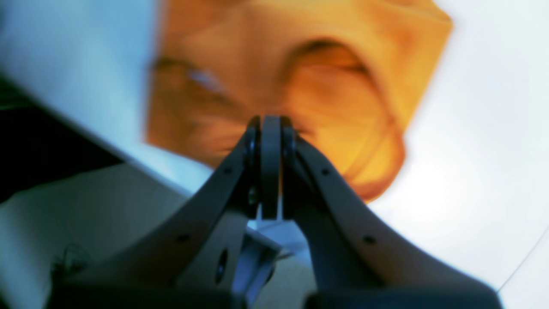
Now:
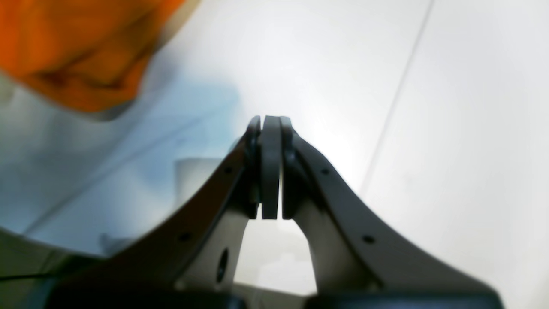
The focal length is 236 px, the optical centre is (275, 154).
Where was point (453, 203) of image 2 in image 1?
out of view
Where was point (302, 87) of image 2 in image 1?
[475, 153]
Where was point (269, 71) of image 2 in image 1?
[444, 136]
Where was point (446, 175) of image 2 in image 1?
out of view
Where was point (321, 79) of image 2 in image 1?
[499, 148]
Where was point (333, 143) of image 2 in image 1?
[495, 208]
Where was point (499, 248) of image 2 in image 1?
out of view
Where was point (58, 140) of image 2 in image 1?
hidden
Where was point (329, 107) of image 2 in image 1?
[500, 175]
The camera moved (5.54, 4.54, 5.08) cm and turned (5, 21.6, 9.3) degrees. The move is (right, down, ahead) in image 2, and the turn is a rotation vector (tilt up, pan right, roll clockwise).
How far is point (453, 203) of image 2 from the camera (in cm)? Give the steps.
Match in image 1: out of view, so can't triangulate
Estimated depth ≈ 20.0 cm
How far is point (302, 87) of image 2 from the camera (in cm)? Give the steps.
Match in image 1: (475, 153)
Lens distortion: small
Corrected for the turn = (475, 153) rotated by (-5, -21.6, -9.3) degrees = (354, 152)
Shift in y = 152 − 87 = 65 px
Pixels from centre = 152 − 154 = -2 px
Depth = (focal length × move down − pixels from centre × move ahead) ÷ shift = (236 × 4.54 − (-2) × 5.08) ÷ 65 = (1071.44 − (-10.16)) ÷ 65 = 1081.6 ÷ 65 = 16.6 cm
